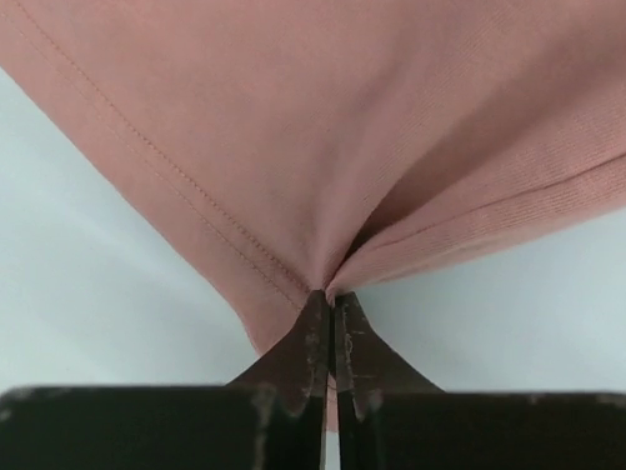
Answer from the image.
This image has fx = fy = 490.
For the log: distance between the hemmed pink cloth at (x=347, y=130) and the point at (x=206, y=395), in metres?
0.099 m.
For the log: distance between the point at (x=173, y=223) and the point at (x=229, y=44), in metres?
0.063 m.
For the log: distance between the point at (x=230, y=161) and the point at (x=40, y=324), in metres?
0.161 m.
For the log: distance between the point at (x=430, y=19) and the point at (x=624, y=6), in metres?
0.036 m.
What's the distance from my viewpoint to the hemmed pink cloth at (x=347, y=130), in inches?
4.9 in.
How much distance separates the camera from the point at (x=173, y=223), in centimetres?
16.4 cm.
